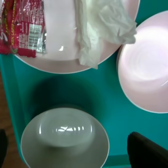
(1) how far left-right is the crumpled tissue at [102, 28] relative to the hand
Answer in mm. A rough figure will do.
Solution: Right 40 millimetres
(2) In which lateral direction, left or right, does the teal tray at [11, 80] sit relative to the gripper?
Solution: Left
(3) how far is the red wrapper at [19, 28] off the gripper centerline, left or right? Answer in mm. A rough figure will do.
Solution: Left 61 millimetres
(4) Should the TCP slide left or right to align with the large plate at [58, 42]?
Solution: Left
